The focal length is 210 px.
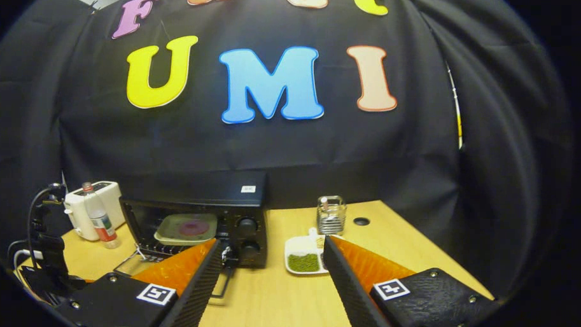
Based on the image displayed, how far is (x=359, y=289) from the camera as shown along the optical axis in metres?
0.076

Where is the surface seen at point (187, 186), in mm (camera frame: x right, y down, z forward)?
(-249, 67, 447)

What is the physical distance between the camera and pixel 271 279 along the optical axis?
0.365 meters

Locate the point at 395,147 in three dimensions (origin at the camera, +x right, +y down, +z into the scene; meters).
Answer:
(0.398, -0.065, 0.693)

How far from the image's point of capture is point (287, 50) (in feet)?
1.905

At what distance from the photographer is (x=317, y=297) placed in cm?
30.9

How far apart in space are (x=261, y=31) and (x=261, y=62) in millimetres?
148

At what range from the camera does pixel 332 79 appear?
61.7 cm

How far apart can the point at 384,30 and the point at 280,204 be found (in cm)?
88.8

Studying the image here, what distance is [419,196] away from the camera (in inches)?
28.55

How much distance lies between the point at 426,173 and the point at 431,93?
1.229 feet

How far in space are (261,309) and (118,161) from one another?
78.6 cm

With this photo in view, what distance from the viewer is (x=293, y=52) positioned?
58.3cm

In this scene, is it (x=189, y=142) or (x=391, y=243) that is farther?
(x=189, y=142)

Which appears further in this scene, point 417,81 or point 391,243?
point 417,81

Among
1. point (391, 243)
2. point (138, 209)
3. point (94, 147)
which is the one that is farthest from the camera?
point (94, 147)

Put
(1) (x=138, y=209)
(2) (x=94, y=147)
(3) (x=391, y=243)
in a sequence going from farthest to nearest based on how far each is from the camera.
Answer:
1. (2) (x=94, y=147)
2. (3) (x=391, y=243)
3. (1) (x=138, y=209)

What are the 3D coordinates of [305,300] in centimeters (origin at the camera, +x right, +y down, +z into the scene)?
(3.8, 29.3, 30.1)

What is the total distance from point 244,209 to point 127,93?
695mm

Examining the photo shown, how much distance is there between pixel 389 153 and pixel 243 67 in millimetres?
619

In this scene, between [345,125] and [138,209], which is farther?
[345,125]

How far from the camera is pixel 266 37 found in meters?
0.568

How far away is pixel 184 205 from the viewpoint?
348 mm
